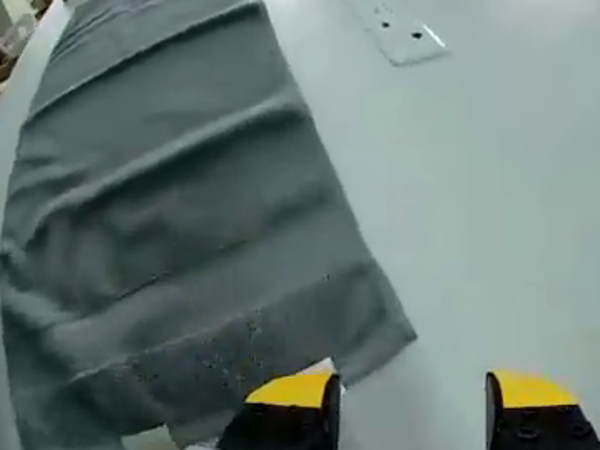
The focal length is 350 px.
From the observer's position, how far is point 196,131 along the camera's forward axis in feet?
0.869

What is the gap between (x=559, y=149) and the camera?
0.208 m

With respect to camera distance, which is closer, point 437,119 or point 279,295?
point 279,295

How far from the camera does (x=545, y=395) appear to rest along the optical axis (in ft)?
0.234

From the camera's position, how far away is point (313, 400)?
0.284 ft

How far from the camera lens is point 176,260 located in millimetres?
221

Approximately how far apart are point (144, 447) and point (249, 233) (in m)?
0.158

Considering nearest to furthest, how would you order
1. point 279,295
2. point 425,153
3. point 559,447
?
point 559,447
point 279,295
point 425,153

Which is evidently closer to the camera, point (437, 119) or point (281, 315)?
point (281, 315)

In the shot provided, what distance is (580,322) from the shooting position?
156 mm

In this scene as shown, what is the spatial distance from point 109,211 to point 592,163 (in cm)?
37.6

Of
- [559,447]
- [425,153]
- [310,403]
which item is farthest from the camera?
[425,153]

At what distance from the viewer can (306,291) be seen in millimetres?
198

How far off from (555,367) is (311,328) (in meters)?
0.143

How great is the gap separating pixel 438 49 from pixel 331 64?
98 mm

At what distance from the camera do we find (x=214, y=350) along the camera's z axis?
7.59 inches

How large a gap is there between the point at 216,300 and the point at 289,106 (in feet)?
0.488

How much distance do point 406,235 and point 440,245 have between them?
21 mm

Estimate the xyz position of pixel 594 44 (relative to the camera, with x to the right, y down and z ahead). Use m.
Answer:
(0.316, -0.212, 0.256)

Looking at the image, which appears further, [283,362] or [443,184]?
[443,184]

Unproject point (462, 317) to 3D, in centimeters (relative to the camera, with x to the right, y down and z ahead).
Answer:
(8.7, 5.2, 17.6)

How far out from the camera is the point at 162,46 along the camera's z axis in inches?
13.13

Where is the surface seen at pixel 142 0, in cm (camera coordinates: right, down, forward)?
(-26.3, -31.7, 41.4)
